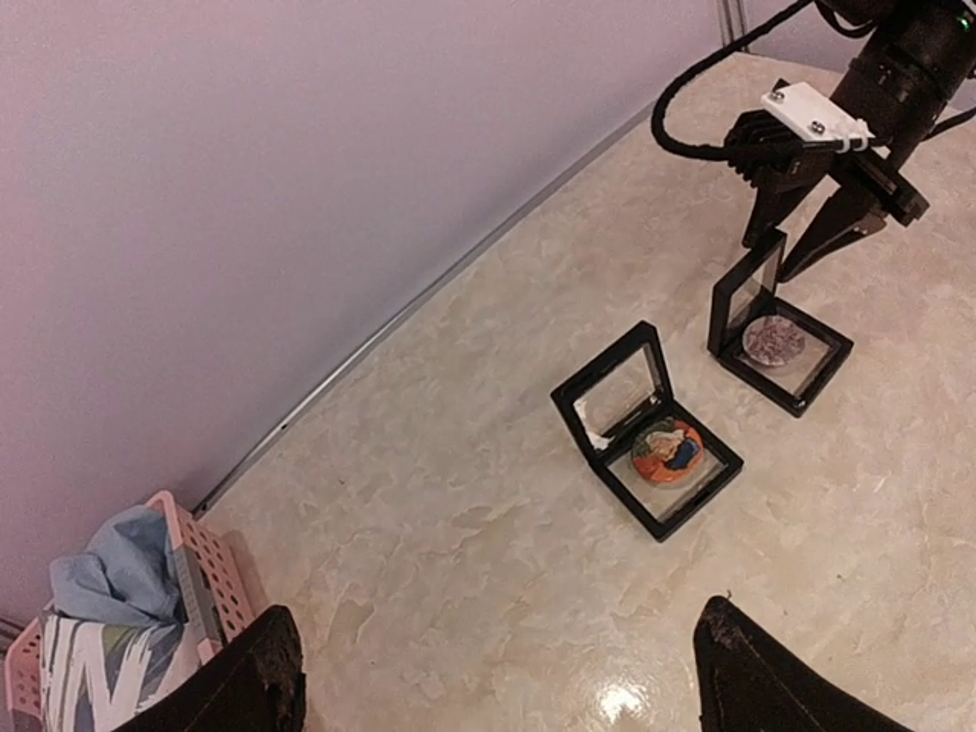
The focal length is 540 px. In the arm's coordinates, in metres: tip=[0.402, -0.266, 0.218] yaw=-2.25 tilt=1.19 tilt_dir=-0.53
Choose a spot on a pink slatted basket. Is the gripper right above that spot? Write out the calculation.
Pink slatted basket: at (195, 557)
Going straight down, the gripper lands at: (636, 699)
Error right in the image ≈ -0.269 m
Error up in the image ≈ 0.086 m
Image right, in the arm's axes = (cos(yaw), sin(yaw)) = (cos(-2.25), sin(-2.25)) = (-0.628, -0.778)
Image up, in the arm's axes = (-sin(yaw), cos(yaw)) = (0.778, -0.628)
Move = error right × image right + error up × image up = -0.269 × (-0.628, -0.778) + 0.086 × (0.778, -0.628) = (0.236, 0.155) m
New position = tip + move = (0.402, -0.266) + (0.236, 0.155) = (0.638, -0.111) m
Length of the move = √(0.236² + 0.155²) = 0.282 m
Lined up (within 0.02 m)? 0.282 ≥ 0.02, so no
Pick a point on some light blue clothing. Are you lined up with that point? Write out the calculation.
Light blue clothing: at (107, 587)
Going straight down, the gripper lands at: (636, 699)
Error right in the image ≈ -0.358 m
Error up in the image ≈ 0.057 m
Image right, in the arm's axes = (cos(yaw), sin(yaw)) = (cos(-2.25), sin(-2.25)) = (-0.628, -0.778)
Image up, in the arm's axes = (-sin(yaw), cos(yaw)) = (0.778, -0.628)
Move = error right × image right + error up × image up = -0.358 × (-0.628, -0.778) + 0.057 × (0.778, -0.628) = (0.269, 0.243) m
New position = tip + move = (0.402, -0.266) + (0.269, 0.243) = (0.671, -0.023) m
Length of the move = √(0.269² + 0.243²) = 0.363 m
Lined up (within 0.02 m)? 0.363 ≥ 0.02, so no
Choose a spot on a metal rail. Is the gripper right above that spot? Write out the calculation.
Metal rail: at (427, 298)
Going straight down, the gripper lands at: (636, 699)
Error right in the image ≈ -0.139 m
Error up in the image ≈ 0.355 m
Image right, in the arm's axes = (cos(yaw), sin(yaw)) = (cos(-2.25), sin(-2.25)) = (-0.628, -0.778)
Image up, in the arm's axes = (-sin(yaw), cos(yaw)) = (0.778, -0.628)
Move = error right × image right + error up × image up = -0.139 × (-0.628, -0.778) + 0.355 × (0.778, -0.628) = (0.363, -0.115) m
New position = tip + move = (0.402, -0.266) + (0.363, -0.115) = (0.765, -0.381) m
Length of the move = √(0.363² + (-0.115)²) = 0.381 m
Lined up (within 0.02 m)? 0.381 ≥ 0.02, so no
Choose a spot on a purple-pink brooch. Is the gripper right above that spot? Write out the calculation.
Purple-pink brooch: at (773, 339)
Going straight down, the gripper lands at: (636, 699)
Error right in the image ≈ 0.129 m
Error up in the image ≈ 0.199 m
Image right, in the arm's axes = (cos(yaw), sin(yaw)) = (cos(-2.25), sin(-2.25)) = (-0.628, -0.778)
Image up, in the arm's axes = (-sin(yaw), cos(yaw)) = (0.778, -0.628)
Move = error right × image right + error up × image up = 0.129 × (-0.628, -0.778) + 0.199 × (0.778, -0.628) = (0.074, -0.225) m
New position = tip + move = (0.402, -0.266) + (0.074, -0.225) = (0.476, -0.491) m
Length of the move = √(0.074² + (-0.225)²) = 0.237 m
Lined up (within 0.02 m)? 0.237 ≥ 0.02, so no
